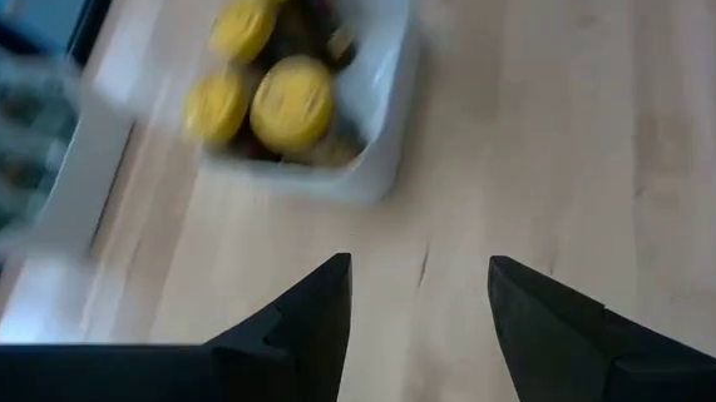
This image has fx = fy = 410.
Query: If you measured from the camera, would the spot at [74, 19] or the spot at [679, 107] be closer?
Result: the spot at [679, 107]
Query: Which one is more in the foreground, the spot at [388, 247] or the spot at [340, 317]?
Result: the spot at [340, 317]
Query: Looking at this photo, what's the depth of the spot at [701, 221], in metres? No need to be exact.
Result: 0.25 m
